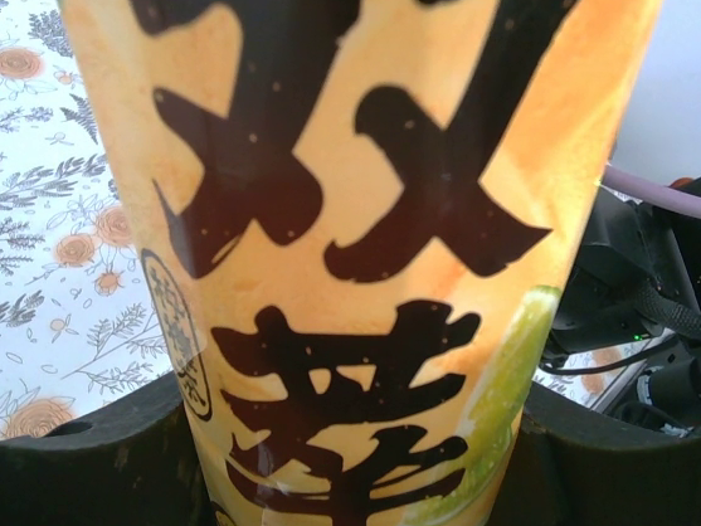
Input: Say the depth of the point at (x=519, y=371). I need it in mm.
Output: Approximately 75 millimetres.
Input: Estimate the distance from the camera to the point at (x=229, y=169). I need it in mm.
Output: Approximately 53 millimetres.
Input: The point at (x=229, y=342) vs the point at (x=682, y=110): is the first one farther from the camera? Yes or no?
Output: No.
Input: What's the distance between the point at (x=682, y=110) and the point at (x=229, y=342)? I need it in mm.
Output: Approximately 801 millimetres.
Input: Is the point at (x=218, y=291) or the point at (x=14, y=371) the nearer one?
Output: The point at (x=218, y=291).
Input: What's the depth of the point at (x=228, y=295) in this frame? I need it in mm.
Output: Approximately 62 millimetres.
